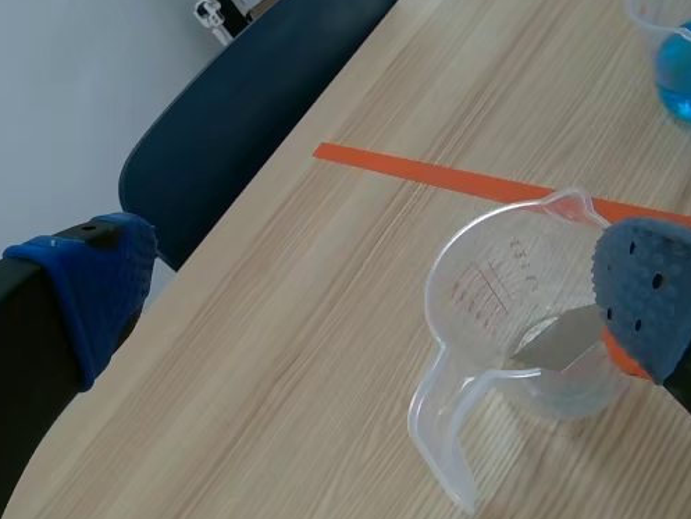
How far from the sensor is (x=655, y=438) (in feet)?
0.877

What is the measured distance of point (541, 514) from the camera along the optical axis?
0.899ft

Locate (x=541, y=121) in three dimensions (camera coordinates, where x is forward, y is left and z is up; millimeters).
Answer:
(426, -151, 107)

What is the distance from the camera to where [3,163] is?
1028 mm

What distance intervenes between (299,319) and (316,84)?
0.358 meters

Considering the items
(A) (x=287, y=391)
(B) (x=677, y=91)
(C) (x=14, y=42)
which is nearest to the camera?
(B) (x=677, y=91)

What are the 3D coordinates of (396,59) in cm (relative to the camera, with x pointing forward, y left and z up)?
(58.6, -5.5, 21.6)

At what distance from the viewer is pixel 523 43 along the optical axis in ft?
1.611

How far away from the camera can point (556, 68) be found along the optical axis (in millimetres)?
451

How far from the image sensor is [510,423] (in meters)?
0.307

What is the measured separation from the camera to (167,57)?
1581 mm

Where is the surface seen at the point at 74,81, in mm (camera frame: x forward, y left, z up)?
(1244, 638, 419)

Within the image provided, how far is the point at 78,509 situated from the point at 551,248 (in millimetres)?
415

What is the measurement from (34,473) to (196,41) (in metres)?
1.563

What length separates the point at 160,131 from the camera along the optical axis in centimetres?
63.0

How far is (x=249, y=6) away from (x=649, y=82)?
2101mm

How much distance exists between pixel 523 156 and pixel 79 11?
132.5 cm

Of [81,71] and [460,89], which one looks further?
[81,71]

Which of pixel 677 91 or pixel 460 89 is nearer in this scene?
pixel 677 91

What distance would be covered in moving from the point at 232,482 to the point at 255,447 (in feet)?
0.089

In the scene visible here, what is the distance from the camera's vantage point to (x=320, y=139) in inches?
22.48

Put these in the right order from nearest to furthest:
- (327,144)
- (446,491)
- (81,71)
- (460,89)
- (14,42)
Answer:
(446,491)
(460,89)
(327,144)
(14,42)
(81,71)

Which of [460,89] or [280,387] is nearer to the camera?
[280,387]
